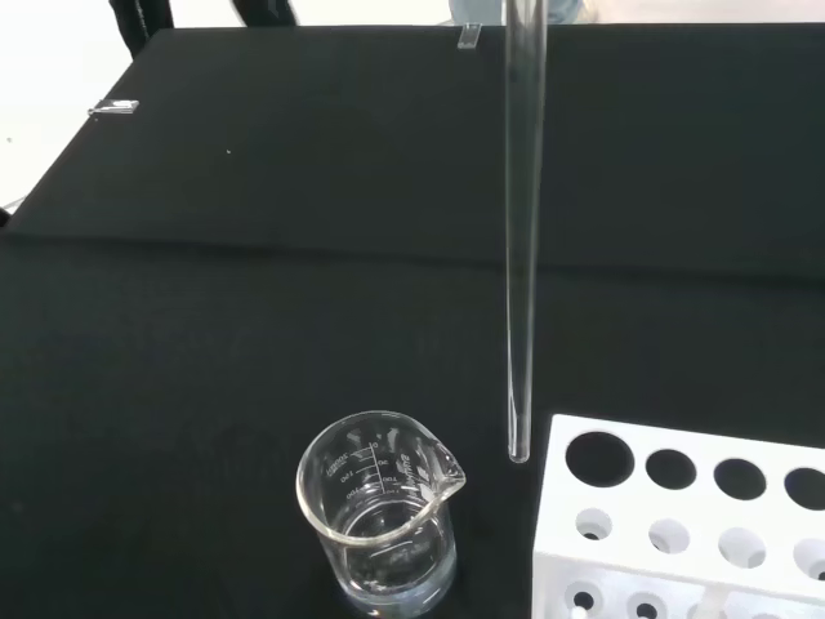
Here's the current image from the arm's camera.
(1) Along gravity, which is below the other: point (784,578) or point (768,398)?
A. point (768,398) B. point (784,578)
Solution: A
